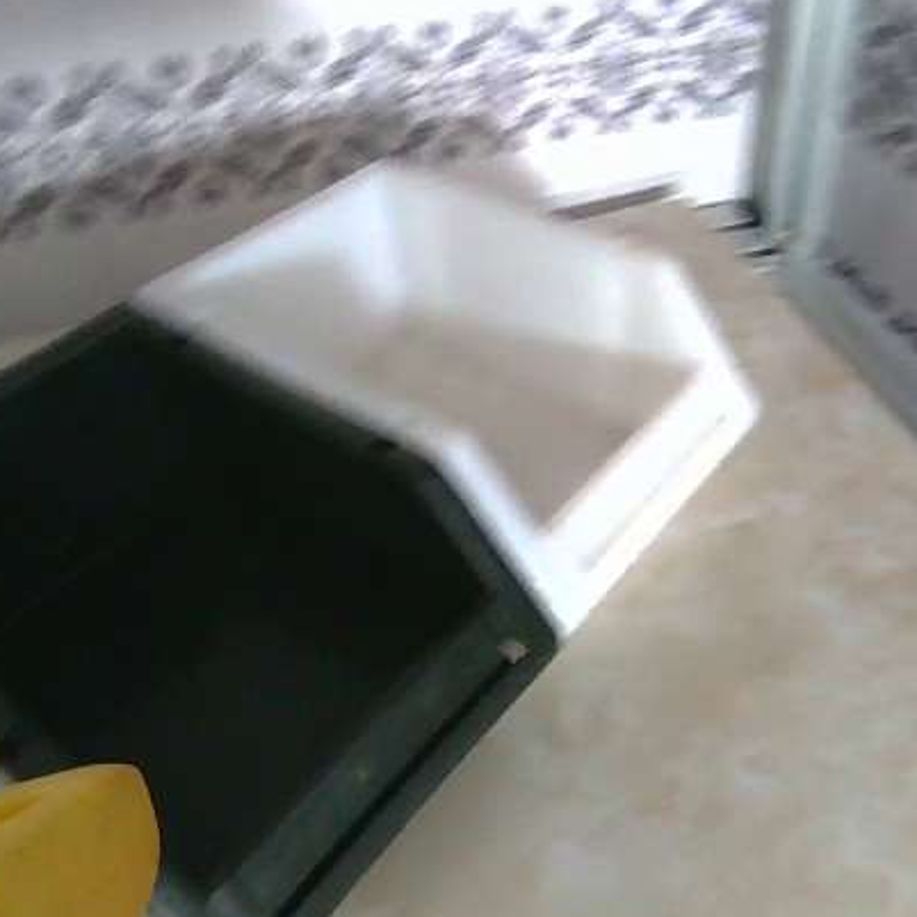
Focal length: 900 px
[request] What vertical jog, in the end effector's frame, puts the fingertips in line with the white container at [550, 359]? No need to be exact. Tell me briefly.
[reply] Go 5 cm down.
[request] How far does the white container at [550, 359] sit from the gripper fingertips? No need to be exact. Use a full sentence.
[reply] Measured at the fingertips, my distance to the white container at [550, 359] is 29 cm.
